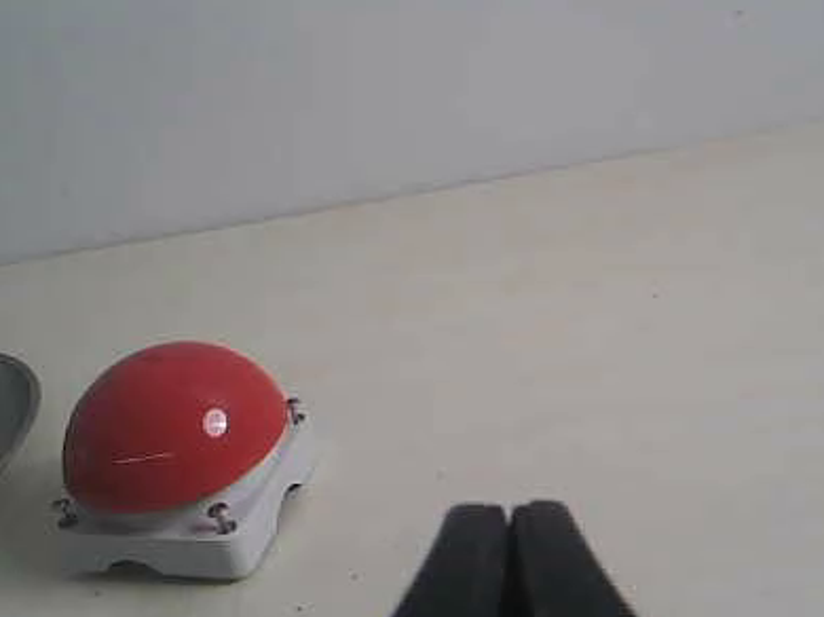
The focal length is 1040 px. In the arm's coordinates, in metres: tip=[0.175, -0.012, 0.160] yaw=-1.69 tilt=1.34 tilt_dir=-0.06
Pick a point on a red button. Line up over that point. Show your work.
Red button: pixel (178, 451)
Going straight down, the gripper lands: below the picture
Error right in the picture ~ -0.156 m
Error up in the picture ~ 0.219 m
Picture right, in the arm's axes = (cos(yaw), sin(yaw)) = (cos(-1.69), sin(-1.69)) = (-0.119, -0.993)
Picture up, in the arm's axes = (-sin(yaw), cos(yaw)) = (0.993, -0.119)
Move = error right * picture right + error up * picture up = -0.156 * (-0.119, -0.993) + 0.219 * (0.993, -0.119) = (0.236, 0.129) m
Target = tip + move = (0.175, -0.012) + (0.236, 0.129) = (0.411, 0.117) m
Distance to move = sqrt(0.236**2 + 0.129**2) = 0.269 m
Lined up already (within 0.02 m)? 0.269 >= 0.02, so no
